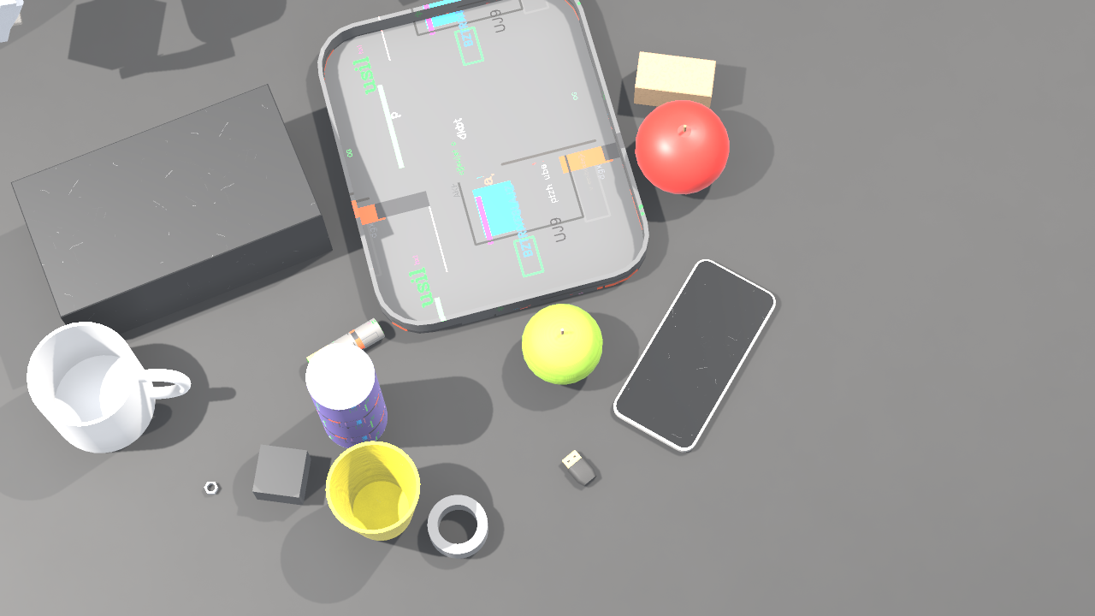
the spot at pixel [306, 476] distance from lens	178 cm
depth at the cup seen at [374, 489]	178 cm
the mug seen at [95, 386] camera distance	181 cm
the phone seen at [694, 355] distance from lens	181 cm
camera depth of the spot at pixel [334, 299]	183 cm
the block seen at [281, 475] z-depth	176 cm
